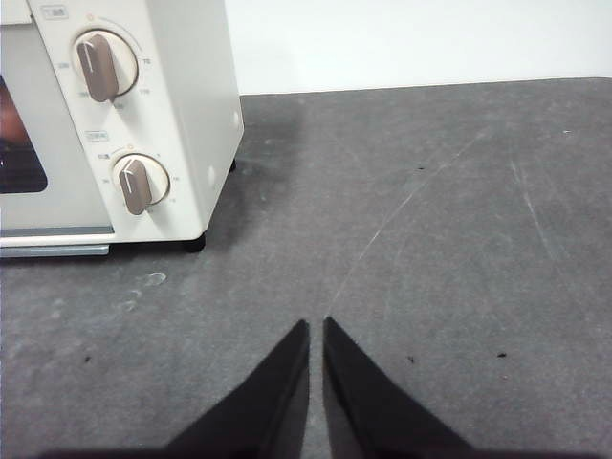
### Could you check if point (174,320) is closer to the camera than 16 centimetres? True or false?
false

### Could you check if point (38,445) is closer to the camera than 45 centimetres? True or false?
true

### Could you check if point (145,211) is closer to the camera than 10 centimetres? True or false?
false

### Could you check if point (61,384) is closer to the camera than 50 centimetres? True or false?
true

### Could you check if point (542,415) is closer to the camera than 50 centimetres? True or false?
true

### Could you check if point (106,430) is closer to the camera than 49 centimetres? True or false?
true

